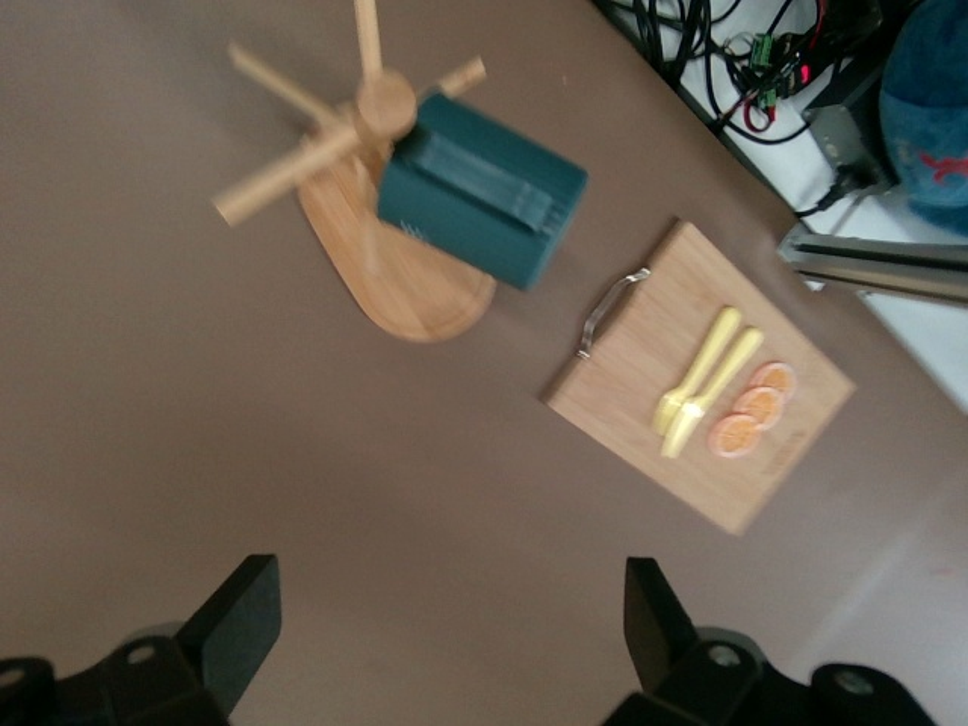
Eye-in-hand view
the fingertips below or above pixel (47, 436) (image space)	Below.
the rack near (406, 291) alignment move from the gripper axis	The gripper should go 7 centimetres left and 10 centimetres up.
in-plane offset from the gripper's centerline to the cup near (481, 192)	Right by 1 centimetre, up by 14 centimetres.
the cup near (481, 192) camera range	29 centimetres.
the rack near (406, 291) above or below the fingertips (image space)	Above.
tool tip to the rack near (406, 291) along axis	39 centimetres.
